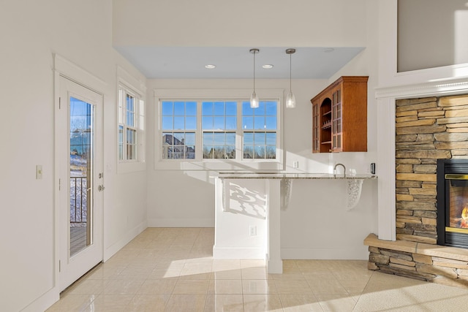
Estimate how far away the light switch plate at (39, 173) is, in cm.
255.9
